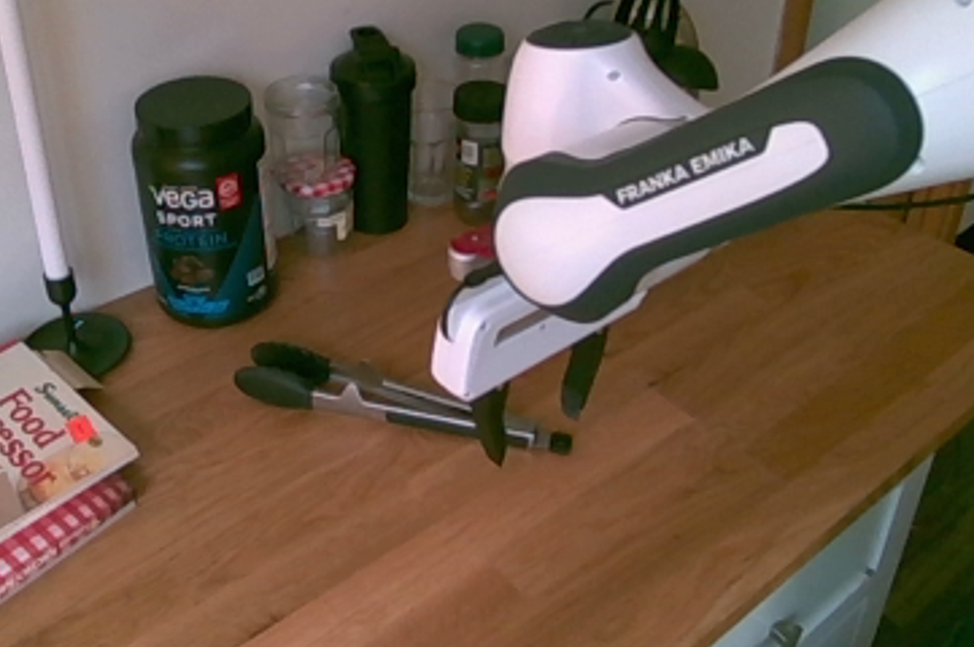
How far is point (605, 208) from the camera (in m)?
0.567
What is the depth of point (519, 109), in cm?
70.0
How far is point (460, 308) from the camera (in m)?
0.734
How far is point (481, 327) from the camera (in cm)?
73.4
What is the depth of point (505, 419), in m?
0.813
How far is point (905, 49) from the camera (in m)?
0.467
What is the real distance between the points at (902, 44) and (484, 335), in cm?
35.4
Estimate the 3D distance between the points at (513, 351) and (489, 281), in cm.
6.3
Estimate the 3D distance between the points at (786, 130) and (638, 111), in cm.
17.2
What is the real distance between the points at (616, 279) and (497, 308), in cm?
17.1
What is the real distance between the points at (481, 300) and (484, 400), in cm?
10.4
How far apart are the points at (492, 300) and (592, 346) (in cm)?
14.8
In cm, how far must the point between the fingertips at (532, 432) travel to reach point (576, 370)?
6.1
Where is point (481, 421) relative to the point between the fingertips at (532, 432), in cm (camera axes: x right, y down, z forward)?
-4.5, -1.8, -4.3
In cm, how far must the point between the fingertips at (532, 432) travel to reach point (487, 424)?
6.6
